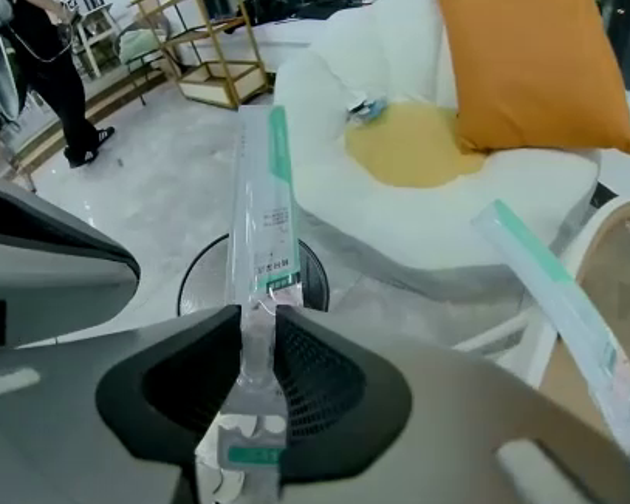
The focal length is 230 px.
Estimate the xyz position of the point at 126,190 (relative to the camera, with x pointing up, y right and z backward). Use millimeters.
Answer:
(244, -856, -825)

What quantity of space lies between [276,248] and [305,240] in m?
0.525

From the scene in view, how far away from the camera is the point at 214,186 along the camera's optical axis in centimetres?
79.5

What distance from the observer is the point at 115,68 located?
1.480 metres

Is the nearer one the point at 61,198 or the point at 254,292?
the point at 254,292

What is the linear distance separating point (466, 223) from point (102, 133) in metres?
2.101

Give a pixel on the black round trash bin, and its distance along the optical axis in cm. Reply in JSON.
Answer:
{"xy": [203, 263], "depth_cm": 37.0}

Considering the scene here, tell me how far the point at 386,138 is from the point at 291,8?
1.168 m

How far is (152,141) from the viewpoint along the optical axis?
1.016m

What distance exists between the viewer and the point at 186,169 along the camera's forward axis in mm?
860

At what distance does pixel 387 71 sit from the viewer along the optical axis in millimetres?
585

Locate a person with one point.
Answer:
(27, 3)

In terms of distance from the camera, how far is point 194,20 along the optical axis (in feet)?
3.510

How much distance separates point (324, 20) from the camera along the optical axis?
75.7 centimetres

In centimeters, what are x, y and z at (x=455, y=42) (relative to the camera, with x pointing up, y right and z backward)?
(44.7, 36.0, -38.3)

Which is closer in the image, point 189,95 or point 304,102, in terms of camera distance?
point 304,102

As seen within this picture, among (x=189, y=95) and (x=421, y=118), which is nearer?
(x=421, y=118)

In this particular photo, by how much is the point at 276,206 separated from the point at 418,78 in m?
0.721

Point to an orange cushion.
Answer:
(531, 37)

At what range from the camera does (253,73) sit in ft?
3.264
